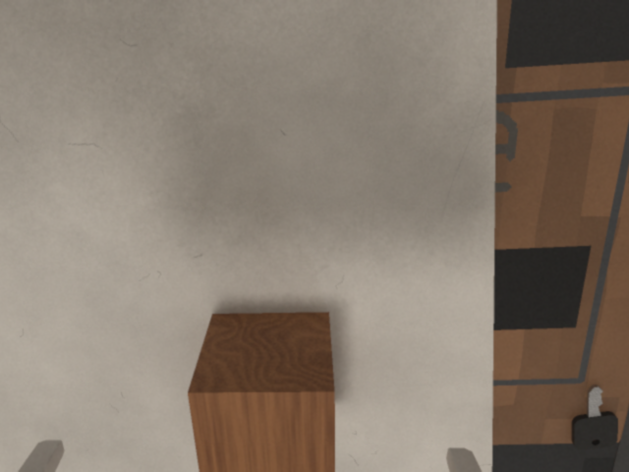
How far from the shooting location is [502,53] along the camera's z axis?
196 mm

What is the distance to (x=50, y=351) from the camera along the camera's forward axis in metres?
0.247

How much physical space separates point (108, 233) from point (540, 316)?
0.197 metres

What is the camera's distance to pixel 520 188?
0.713 ft

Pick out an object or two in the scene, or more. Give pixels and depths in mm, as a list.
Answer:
- cube [264, 393]: 189 mm
- key [595, 424]: 264 mm

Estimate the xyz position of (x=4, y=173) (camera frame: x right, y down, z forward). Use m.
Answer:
(-0.131, -0.026, 0.210)

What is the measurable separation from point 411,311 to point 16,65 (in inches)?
7.62

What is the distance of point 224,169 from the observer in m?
0.211

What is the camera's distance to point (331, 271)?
0.231m

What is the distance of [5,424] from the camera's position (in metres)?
0.265

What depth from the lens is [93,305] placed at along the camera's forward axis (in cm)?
23.6

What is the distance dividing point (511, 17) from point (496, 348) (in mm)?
145

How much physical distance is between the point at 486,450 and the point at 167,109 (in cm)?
23.0

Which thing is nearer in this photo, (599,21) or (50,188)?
(599,21)

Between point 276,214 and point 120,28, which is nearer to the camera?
point 120,28

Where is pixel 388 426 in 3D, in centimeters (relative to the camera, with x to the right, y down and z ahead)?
(3.8, 9.7, 26.7)

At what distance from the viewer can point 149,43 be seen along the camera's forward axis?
0.627ft
